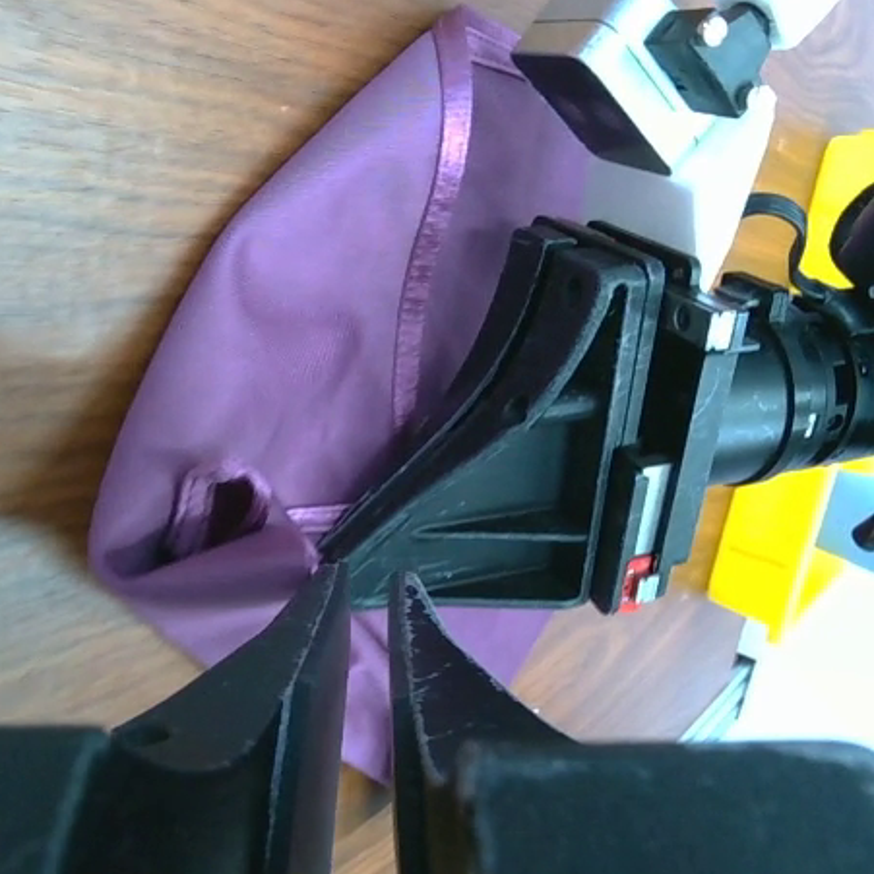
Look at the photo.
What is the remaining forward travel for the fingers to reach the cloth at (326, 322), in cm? 8.3 cm.
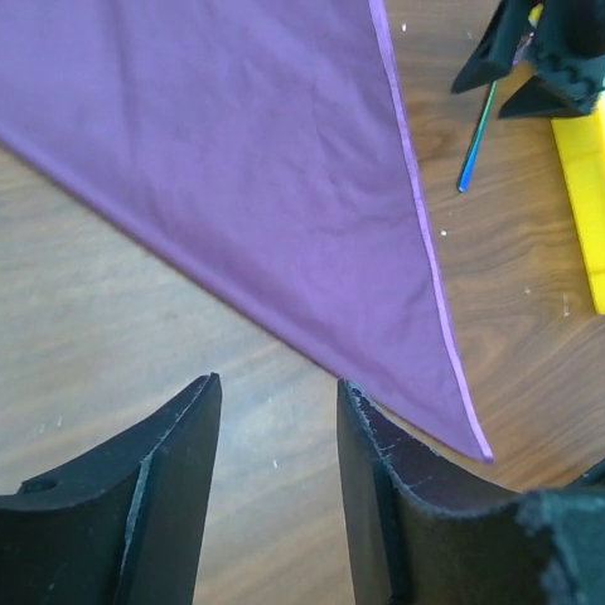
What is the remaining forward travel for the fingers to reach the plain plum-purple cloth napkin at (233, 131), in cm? 26.1 cm.
